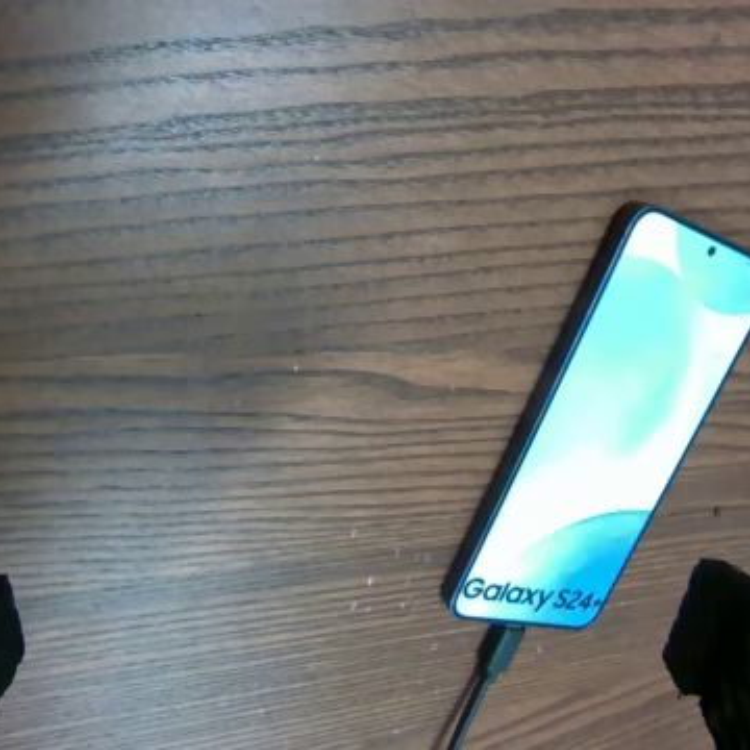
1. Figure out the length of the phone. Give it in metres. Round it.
0.16
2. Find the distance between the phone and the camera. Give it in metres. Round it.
0.23
